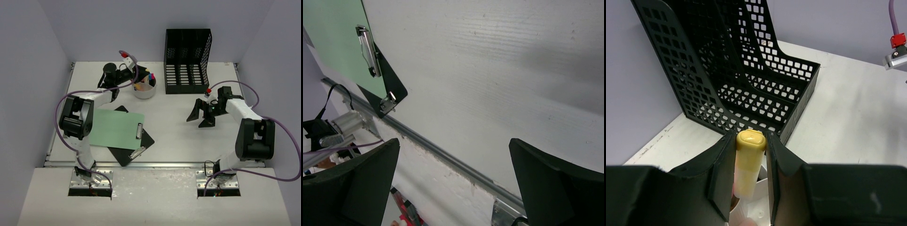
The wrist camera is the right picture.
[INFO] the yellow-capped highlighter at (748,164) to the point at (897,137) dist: 41 centimeters
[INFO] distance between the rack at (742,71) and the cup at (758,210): 26 centimeters
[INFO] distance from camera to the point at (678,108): 46 centimeters
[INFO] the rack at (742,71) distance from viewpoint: 38 centimeters
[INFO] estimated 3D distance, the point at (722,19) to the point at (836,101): 35 centimeters
